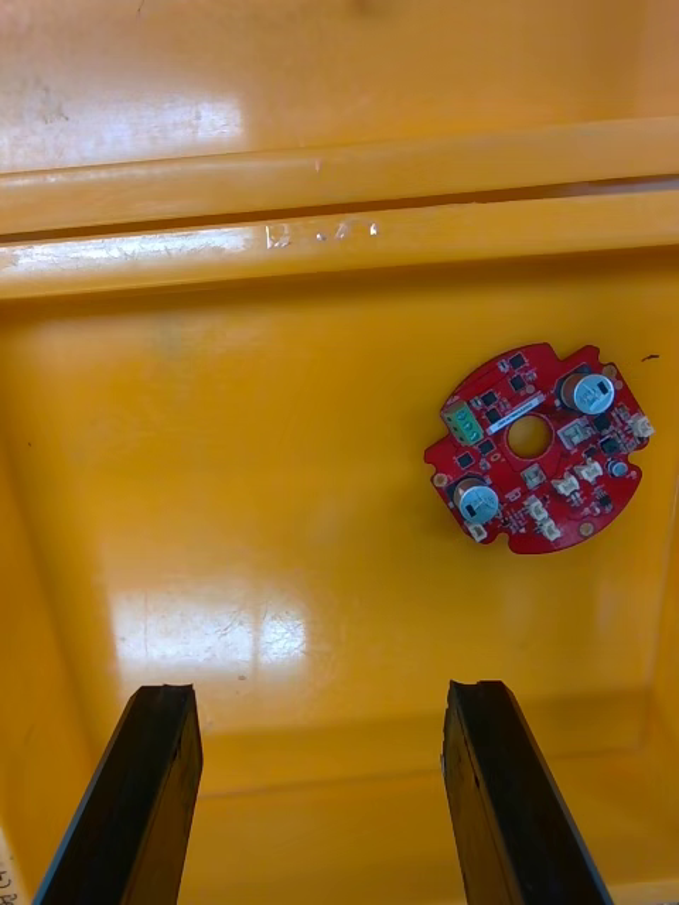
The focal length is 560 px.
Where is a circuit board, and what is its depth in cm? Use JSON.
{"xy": [541, 448], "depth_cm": 24.4}
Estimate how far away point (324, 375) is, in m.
0.233
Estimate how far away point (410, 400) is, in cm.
23.9
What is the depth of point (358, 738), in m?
0.295
